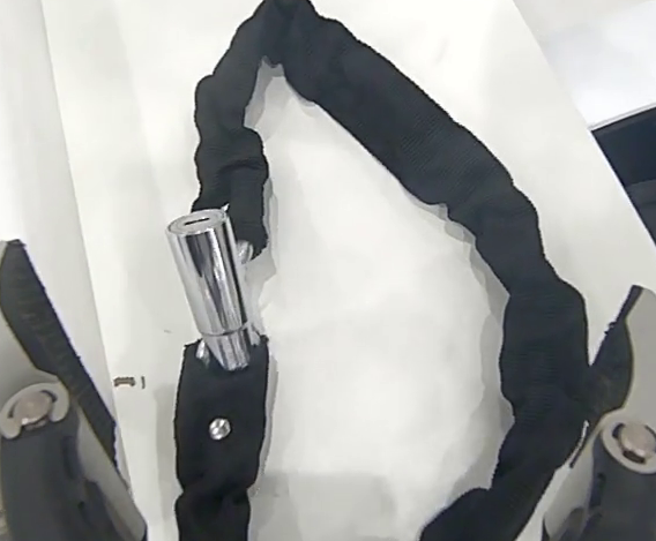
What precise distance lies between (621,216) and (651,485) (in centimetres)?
16.4

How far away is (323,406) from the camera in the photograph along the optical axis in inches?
7.81

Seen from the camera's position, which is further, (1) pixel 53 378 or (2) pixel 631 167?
(2) pixel 631 167

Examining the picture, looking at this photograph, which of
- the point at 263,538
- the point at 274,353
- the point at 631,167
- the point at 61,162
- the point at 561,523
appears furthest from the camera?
the point at 631,167

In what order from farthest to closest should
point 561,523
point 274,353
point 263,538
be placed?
point 274,353, point 263,538, point 561,523

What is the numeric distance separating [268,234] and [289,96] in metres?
0.07

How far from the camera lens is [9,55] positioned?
0.731 feet

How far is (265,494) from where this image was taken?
18.9cm

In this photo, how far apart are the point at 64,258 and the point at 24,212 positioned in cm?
2.1

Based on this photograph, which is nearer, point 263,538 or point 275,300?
point 263,538

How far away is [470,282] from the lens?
21.0 cm

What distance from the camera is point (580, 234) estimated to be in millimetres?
214

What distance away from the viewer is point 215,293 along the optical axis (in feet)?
0.54

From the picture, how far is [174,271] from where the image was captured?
21.9 cm

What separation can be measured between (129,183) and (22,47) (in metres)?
0.08

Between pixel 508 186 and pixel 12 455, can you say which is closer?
pixel 12 455

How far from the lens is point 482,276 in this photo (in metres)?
0.21

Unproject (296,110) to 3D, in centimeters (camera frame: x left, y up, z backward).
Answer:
(1.4, 7.0, -24.0)

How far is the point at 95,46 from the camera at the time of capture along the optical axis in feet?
0.85

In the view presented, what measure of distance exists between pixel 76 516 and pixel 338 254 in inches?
5.98

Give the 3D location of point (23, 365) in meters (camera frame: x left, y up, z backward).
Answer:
(0.048, -0.015, -0.088)

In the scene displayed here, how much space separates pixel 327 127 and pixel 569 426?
14.8 centimetres

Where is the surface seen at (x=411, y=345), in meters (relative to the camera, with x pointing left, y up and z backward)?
(-0.031, -0.028, -0.204)
